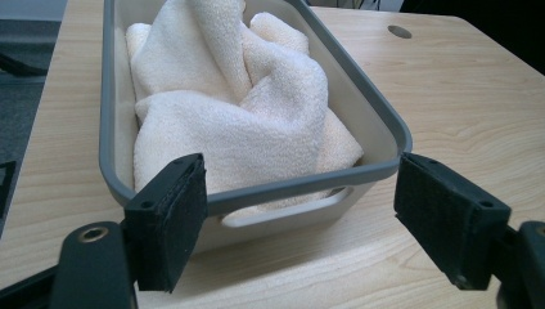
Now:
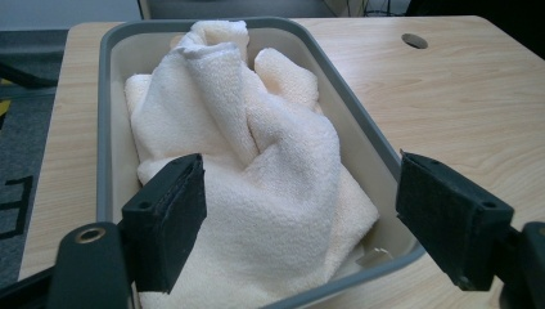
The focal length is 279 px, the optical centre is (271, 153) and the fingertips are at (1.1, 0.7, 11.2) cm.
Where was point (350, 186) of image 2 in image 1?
[336, 124]
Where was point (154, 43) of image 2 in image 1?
out of view
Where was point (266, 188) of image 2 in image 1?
[259, 114]
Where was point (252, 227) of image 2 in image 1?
[245, 140]
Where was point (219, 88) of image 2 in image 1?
[219, 18]
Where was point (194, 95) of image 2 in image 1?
[194, 35]
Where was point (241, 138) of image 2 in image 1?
[237, 70]
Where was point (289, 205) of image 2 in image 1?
[280, 124]
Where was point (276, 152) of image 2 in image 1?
[269, 81]
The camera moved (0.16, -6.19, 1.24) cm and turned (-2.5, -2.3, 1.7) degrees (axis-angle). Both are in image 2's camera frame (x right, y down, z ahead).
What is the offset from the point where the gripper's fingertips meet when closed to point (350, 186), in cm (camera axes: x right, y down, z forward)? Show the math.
In image 1: (336, 124)
Lens distortion: small
Corrected for the turn = (336, 124) rotated by (2.5, 2.3, -1.7) degrees = (347, 109)
Shift in y = 109 - 186 = -77 px
Pixels from centre = 109 - 153 = -44 px
Depth = (focal length * move down - pixels from centre * move ahead) / shift = (279 * (-6.19) - (-44) * 1.24) / (-77) = (-1727.01 - (-54.56)) / (-77) = -1672.45 / (-77) = 21.7 cm
Right of the camera = (x - centre x) * depth / focal length = (350 - 271) * 21.7 / 279 = 6.1 cm
Down from the camera = (y - centre y) * depth / focal length = (186 - 153) * 21.7 / 279 = 2.6 cm
Offset = (right, down, depth) - fingertips = (6.1, 2.6, 21.7) - (1.1, 0.7, 11.2) = (5.0, 1.9, 10.5) cm
Would the fingertips close on that exact spot? no
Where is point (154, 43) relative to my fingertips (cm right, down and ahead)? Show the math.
In image 1: out of view, so can't triangulate
Depth by eye ~ 27.1 cm
Right of the camera = (x - centre x) * depth / focal length = (154 - 271) * 27.1 / 279 = -11.4 cm
Down from the camera = (y - centre y) * depth / focal length = (43 - 153) * 27.1 / 279 = -10.7 cm
Offset = (right, down, depth) - fingertips = (-11.4, -10.7, 27.1) - (1.1, 0.7, 11.2) = (-12.5, -11.4, 15.9) cm
Would the fingertips close on that exact spot? no
